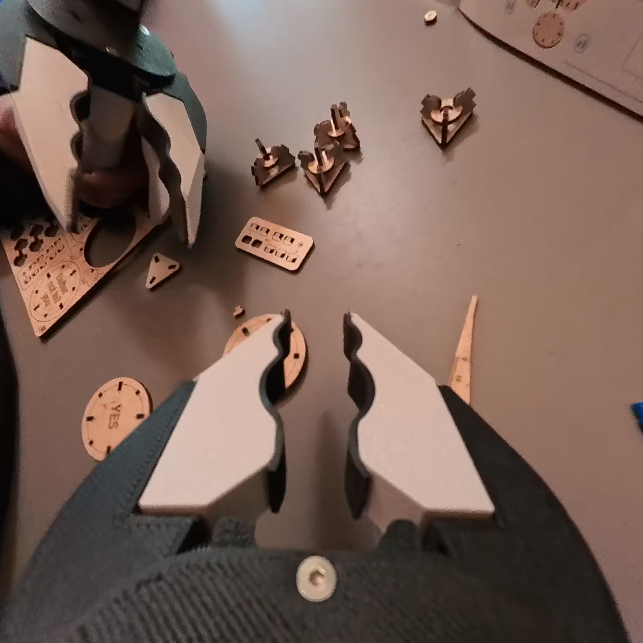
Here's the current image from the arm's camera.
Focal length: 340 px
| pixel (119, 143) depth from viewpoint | 23 cm |
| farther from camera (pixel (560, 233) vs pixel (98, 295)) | pixel (98, 295) |
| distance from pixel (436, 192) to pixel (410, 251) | 4 cm |
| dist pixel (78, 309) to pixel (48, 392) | 6 cm |
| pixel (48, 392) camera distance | 24 cm |
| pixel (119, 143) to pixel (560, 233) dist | 27 cm |
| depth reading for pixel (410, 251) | 20 cm |
